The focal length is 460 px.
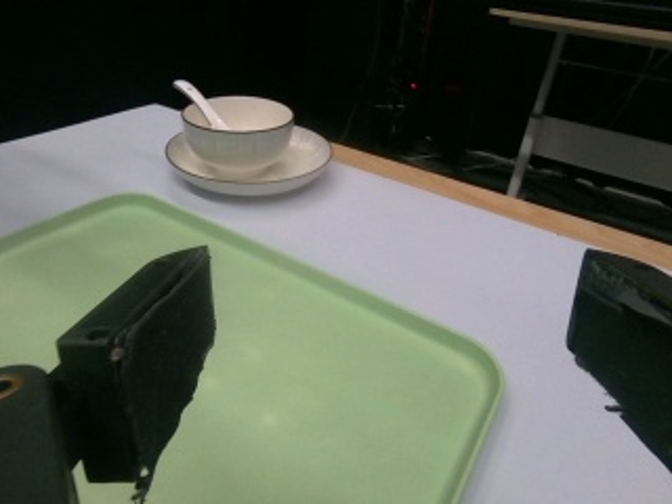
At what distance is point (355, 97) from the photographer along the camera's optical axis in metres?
1.574

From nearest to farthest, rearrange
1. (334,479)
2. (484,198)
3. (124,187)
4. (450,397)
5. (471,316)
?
1. (334,479)
2. (450,397)
3. (471,316)
4. (124,187)
5. (484,198)

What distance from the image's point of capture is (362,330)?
1.050ft

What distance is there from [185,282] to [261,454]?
0.185 m

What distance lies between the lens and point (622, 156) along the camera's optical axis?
1616 millimetres

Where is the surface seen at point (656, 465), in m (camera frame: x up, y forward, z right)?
(-0.119, 0.250, 0.179)

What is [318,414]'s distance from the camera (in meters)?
0.261

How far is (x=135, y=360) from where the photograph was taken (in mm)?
69

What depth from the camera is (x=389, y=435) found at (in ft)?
0.831

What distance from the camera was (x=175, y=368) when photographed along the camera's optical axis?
0.082 m

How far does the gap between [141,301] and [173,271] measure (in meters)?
0.011

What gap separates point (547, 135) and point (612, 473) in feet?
5.526

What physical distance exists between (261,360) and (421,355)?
10.5cm

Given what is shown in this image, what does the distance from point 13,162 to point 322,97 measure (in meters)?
1.258

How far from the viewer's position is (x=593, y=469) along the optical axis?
24.6cm

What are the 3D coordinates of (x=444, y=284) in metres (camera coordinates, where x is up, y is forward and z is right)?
(-0.027, 0.376, 0.090)

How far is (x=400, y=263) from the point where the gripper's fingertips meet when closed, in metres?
0.288

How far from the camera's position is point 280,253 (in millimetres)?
374

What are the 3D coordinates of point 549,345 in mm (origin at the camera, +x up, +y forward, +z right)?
(-67, 323, 153)

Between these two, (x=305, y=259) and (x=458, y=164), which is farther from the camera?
(x=458, y=164)

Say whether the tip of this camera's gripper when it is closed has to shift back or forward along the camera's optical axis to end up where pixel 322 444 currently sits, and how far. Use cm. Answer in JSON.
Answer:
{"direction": "forward", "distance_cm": 13.4}

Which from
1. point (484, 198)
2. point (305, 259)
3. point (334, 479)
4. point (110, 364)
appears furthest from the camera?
point (484, 198)

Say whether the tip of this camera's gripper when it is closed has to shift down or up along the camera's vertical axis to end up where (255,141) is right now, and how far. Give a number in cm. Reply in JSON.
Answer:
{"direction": "up", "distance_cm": 11.3}

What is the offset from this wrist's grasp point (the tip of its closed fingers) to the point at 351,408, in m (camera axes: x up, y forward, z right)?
(-0.085, 0.154, -0.002)

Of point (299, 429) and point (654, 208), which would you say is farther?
point (654, 208)

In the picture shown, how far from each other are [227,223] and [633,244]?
42.8 centimetres

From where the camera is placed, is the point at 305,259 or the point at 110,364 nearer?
the point at 110,364
